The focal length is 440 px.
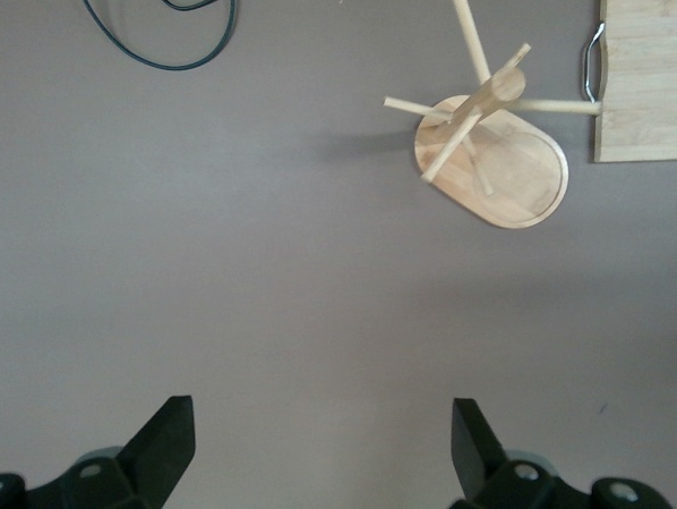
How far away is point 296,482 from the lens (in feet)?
2.250

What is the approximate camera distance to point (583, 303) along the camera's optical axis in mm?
615

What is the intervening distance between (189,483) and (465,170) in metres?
0.640

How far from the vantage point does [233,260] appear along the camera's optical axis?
0.643m

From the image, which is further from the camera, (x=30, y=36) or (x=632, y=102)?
(x=30, y=36)

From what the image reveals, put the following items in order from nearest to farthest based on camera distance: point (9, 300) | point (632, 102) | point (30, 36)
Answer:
point (632, 102) → point (30, 36) → point (9, 300)

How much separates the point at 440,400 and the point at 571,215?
32.5cm

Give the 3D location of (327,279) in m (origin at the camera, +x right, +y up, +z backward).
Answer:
(-0.015, -0.036, -0.637)

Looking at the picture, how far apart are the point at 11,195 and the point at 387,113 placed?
1.834 feet

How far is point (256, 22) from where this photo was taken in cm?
59.5

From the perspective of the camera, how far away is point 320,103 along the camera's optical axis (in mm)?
604

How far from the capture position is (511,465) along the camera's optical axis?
10.8 centimetres

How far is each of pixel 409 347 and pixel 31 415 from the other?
605mm

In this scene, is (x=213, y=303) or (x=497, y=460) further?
(x=213, y=303)

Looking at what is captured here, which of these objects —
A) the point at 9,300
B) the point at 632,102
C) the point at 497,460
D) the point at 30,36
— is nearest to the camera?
the point at 497,460

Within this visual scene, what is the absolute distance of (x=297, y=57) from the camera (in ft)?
1.961

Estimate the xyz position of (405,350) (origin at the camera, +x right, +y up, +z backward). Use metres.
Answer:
(0.100, -0.142, -0.644)

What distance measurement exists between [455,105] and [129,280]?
52.9 cm

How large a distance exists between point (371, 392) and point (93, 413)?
0.439 meters

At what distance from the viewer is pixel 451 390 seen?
0.647m

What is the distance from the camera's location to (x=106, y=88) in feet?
2.039

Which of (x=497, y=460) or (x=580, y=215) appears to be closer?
(x=497, y=460)

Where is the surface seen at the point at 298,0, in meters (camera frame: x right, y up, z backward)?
(-0.053, 0.339, -0.587)
